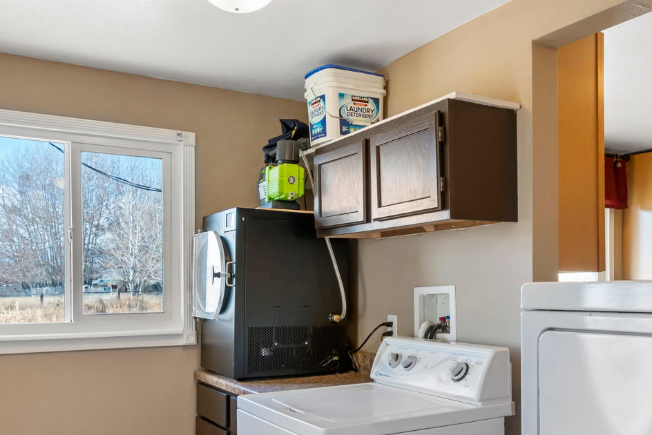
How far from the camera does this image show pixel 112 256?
331 cm

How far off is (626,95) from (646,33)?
3.31 ft

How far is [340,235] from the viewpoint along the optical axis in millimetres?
2958

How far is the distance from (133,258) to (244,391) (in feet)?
3.47

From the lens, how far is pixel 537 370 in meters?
1.17

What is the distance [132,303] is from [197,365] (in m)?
0.44

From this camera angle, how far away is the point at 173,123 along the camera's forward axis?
3470 mm

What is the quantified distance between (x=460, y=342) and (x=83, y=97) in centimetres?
207

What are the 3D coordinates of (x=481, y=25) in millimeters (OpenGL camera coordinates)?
(602, 725, -2630)

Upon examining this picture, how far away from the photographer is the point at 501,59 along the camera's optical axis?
8.25 feet

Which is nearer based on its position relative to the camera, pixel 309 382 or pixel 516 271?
pixel 516 271

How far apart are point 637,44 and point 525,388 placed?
7.71ft

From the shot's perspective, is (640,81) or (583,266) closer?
(583,266)

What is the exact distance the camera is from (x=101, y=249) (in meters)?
3.29

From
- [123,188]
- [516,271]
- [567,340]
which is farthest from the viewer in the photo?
[123,188]

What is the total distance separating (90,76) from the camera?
3.32 metres

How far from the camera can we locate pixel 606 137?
4870mm

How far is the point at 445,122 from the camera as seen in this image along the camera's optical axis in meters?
2.28

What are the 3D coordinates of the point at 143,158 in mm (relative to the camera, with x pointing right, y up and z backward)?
(-880, 273, -3431)

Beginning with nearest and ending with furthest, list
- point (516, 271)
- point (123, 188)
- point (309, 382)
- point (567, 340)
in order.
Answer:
point (567, 340)
point (516, 271)
point (309, 382)
point (123, 188)

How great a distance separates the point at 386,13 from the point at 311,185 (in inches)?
40.0

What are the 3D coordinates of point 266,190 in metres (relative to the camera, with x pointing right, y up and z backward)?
(-0.28, 0.12, -3.29)

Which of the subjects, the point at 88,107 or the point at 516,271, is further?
the point at 88,107
